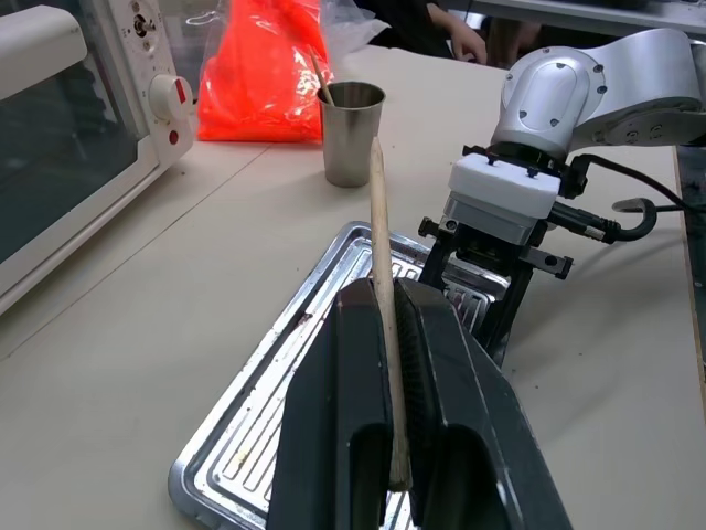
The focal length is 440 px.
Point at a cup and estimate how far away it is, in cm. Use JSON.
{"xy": [351, 133], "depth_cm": 40.0}
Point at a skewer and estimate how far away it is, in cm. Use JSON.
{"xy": [381, 266], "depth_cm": 9.8}
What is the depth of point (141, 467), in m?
0.23
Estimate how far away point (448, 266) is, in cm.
30.9
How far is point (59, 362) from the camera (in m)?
0.28
